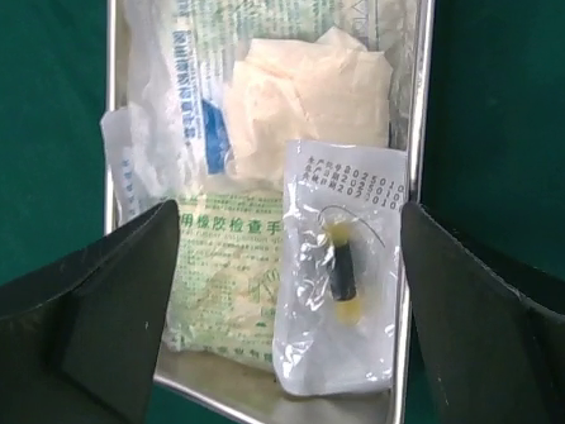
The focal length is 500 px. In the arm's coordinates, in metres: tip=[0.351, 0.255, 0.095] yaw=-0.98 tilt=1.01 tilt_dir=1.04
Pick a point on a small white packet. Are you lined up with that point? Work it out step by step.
Small white packet: pixel (343, 193)
Going straight down, the gripper lands at: (349, 205)
Gap right in the picture ≈ -0.002 m
Gap up in the picture ≈ 0.005 m
Picture right, in the arm's axes = (cos(yaw), sin(yaw)) = (cos(-0.98), sin(-0.98)) = (0.557, -0.830)
Picture up, in the arm's axes = (-sin(yaw), cos(yaw)) = (0.830, 0.557)
Move = gap right × picture right + gap up × picture up = -0.002 × (0.557, -0.830) + 0.005 × (0.830, 0.557) = (0.003, 0.004) m
Goal = tip + move = (0.351, 0.255) + (0.003, 0.004) = (0.354, 0.259) m
Length of the move = √(0.003² + 0.004²) = 0.005 m
Lined up (within 0.02 m)? 0.005 < 0.02, so yes
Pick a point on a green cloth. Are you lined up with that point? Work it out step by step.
Green cloth: pixel (558, 130)
Going straight down, the gripper lands at: (349, 205)
Gap right in the picture ≈ 0.062 m
Gap up in the picture ≈ 0.027 m
Picture right, in the arm's axes = (cos(yaw), sin(yaw)) = (cos(-0.98), sin(-0.98)) = (0.557, -0.830)
Picture up, in the arm's axes = (-sin(yaw), cos(yaw)) = (0.830, 0.557)
Move = gap right × picture right + gap up × picture up = 0.062 × (0.557, -0.830) + 0.027 × (0.830, 0.557) = (0.057, -0.036) m
Goal = tip + move = (0.351, 0.255) + (0.057, -0.036) = (0.408, 0.219) m
Length of the move = √(0.057² + (-0.036)²) = 0.067 m
Lined up (within 0.02 m)? 0.067 ≥ 0.02, so no
